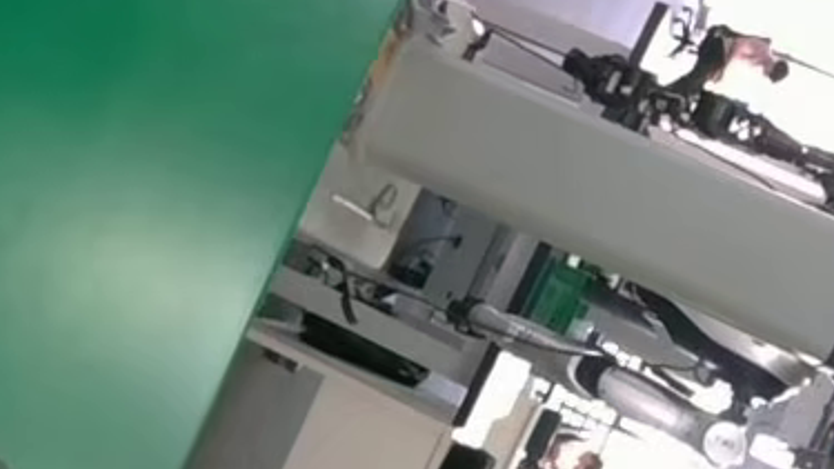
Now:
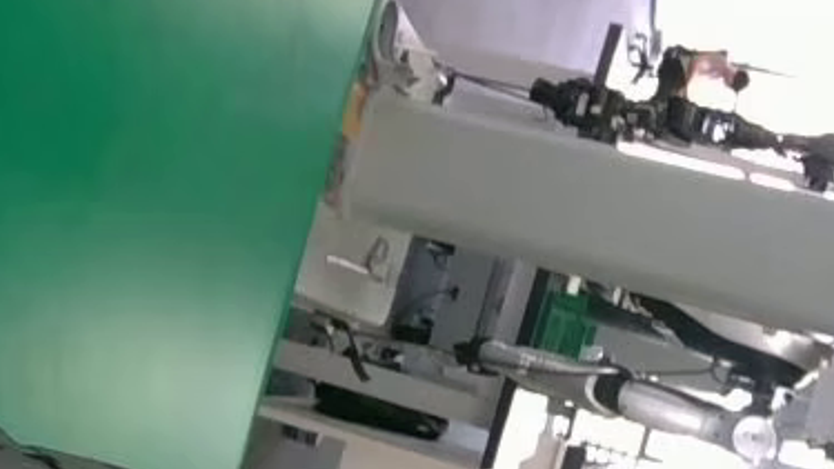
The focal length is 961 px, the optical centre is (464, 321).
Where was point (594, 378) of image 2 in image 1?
[578, 359]
